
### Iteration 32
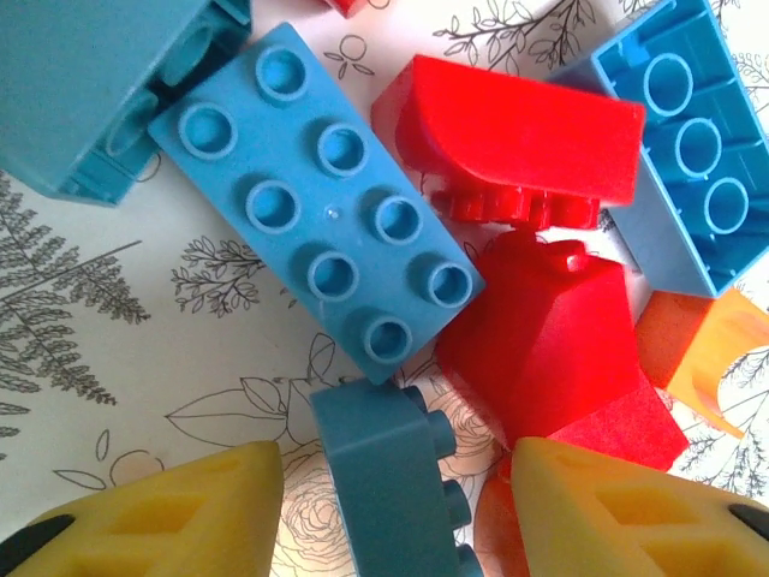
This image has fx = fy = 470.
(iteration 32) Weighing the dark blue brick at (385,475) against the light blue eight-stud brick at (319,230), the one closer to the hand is the dark blue brick.

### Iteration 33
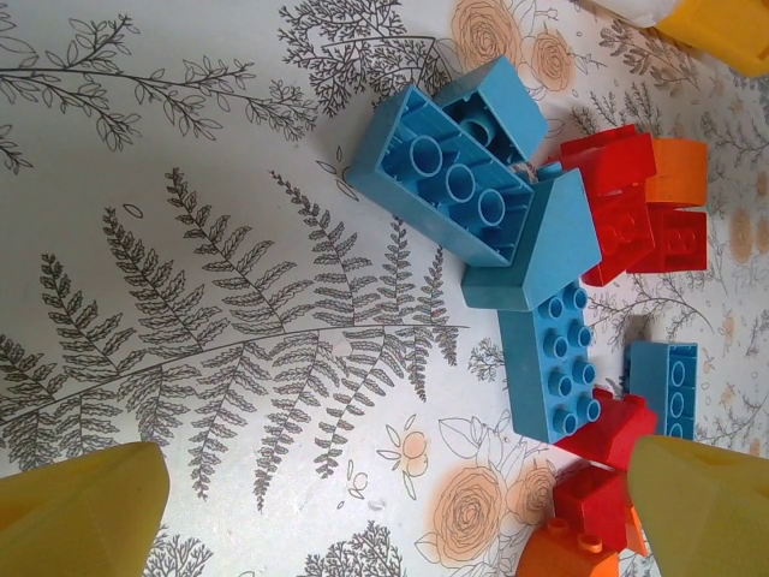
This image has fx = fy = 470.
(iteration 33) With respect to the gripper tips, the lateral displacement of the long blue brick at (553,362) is 0.064 m right.

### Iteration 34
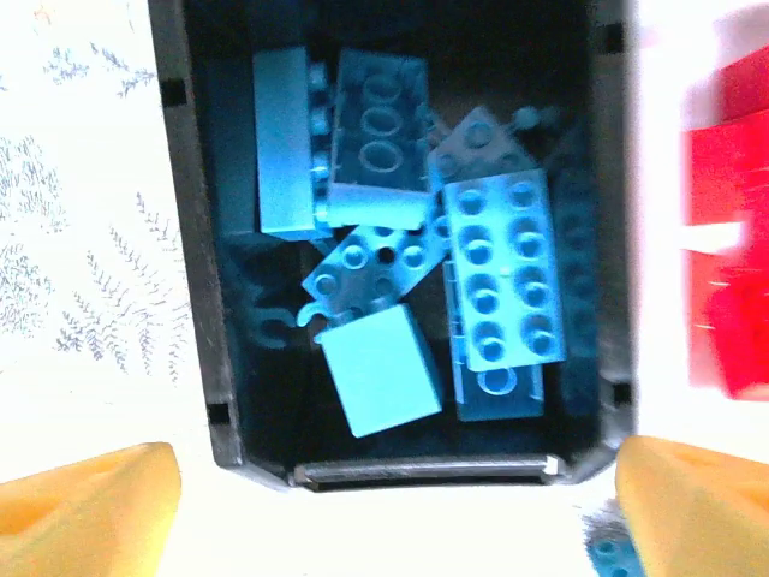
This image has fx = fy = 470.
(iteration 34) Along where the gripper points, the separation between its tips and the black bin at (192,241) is 0.048 m.
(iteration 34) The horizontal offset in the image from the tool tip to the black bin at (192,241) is 0.054 m left.
